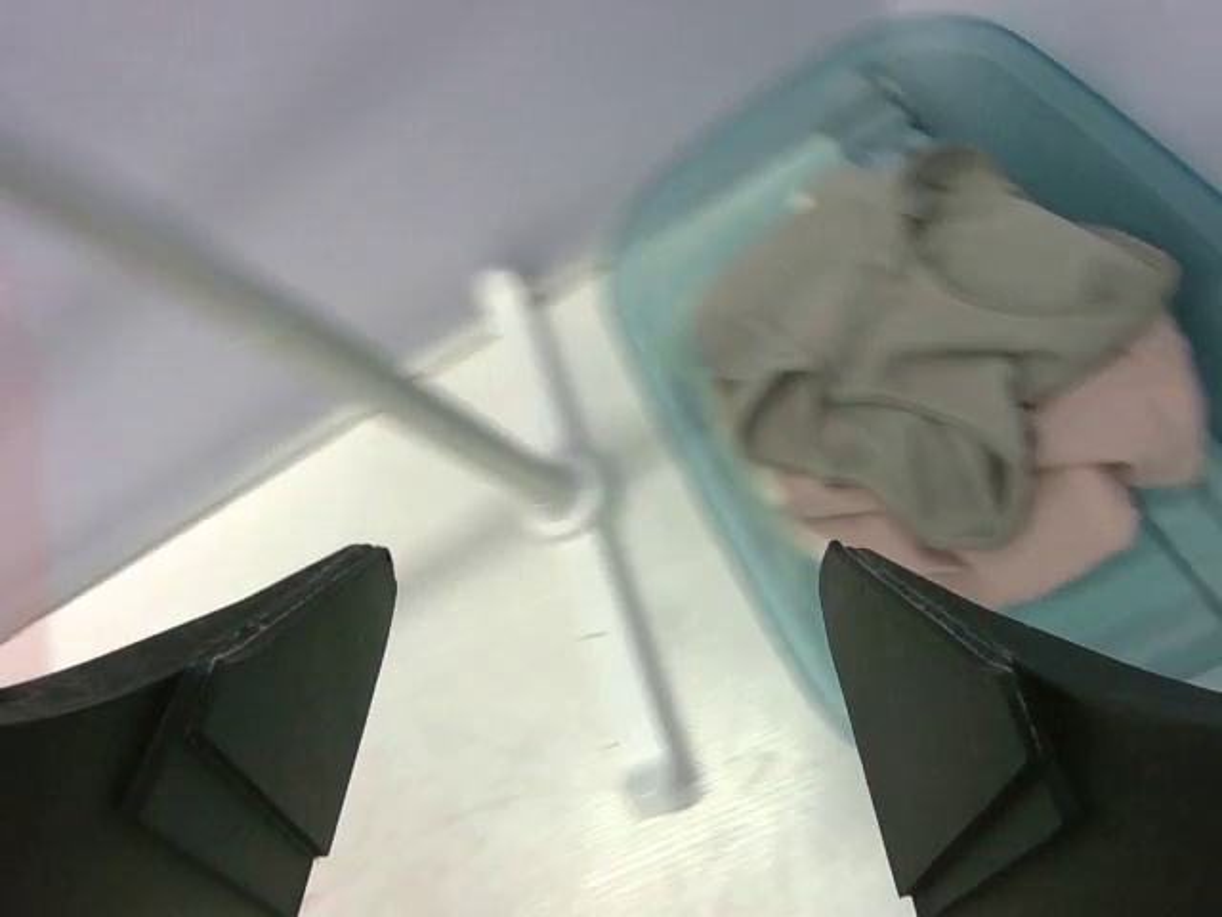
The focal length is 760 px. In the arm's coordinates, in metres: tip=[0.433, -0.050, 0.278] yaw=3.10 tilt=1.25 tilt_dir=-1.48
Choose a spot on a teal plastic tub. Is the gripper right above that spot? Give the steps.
Teal plastic tub: pixel (940, 77)
Going straight down, the gripper lands at: (781, 658)
Offset right in the image ≈ 0.110 m
Offset up in the image ≈ 0.304 m
Image right, in the arm's axes = (cos(yaw), sin(yaw)) = (cos(3.10), sin(3.10)) = (-0.999, 0.042)
Image up, in the arm's axes = (-sin(yaw), cos(yaw)) = (-0.042, -0.999)
Move = offset right · image right + offset up · image up = 0.110 · (-0.999, 0.042) + 0.304 · (-0.042, -0.999) = (-0.123, -0.299) m
New position = tip + move = (0.433, -0.050) + (-0.123, -0.299) = (0.310, -0.349) m
Length of the move = √((-0.123)² + (-0.299)²) = 0.323 m
Lined up (within 0.02 m)? 0.323 ≥ 0.02, so no
